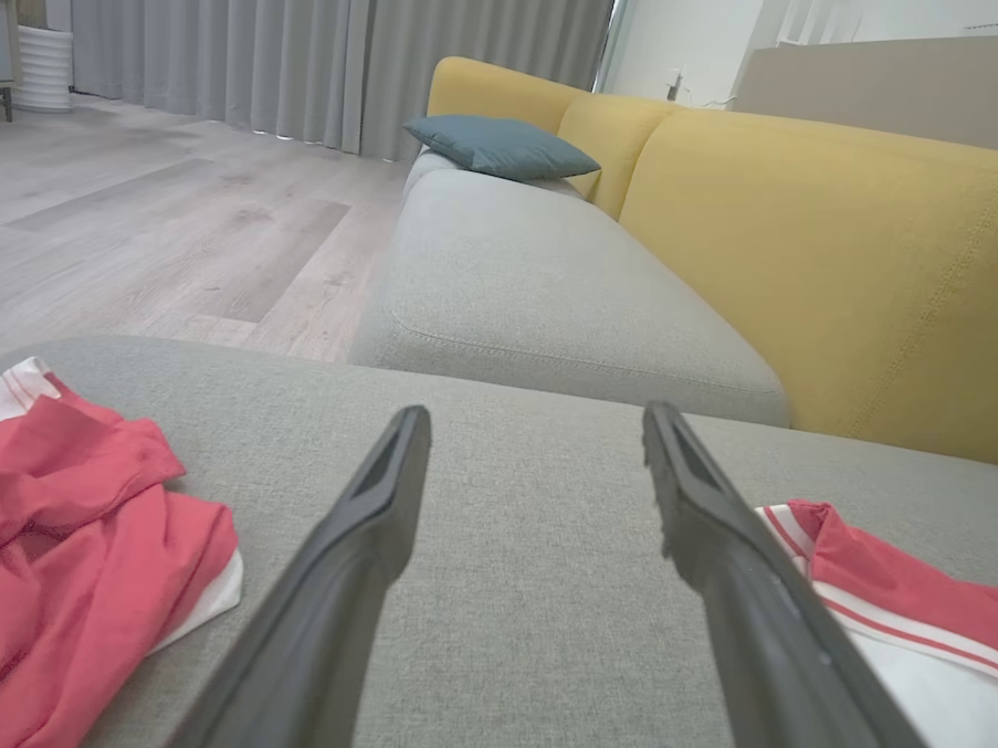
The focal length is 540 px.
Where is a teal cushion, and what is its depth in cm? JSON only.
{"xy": [501, 147], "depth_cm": 158.9}
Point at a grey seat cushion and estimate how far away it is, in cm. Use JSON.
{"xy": [525, 298], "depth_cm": 67.9}
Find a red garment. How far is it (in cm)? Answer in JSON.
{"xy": [19, 556], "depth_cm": 17.4}
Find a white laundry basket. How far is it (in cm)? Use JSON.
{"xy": [43, 92], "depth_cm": 240.0}
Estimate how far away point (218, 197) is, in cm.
191.5
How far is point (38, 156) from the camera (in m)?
1.840
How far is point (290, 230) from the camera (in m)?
1.788
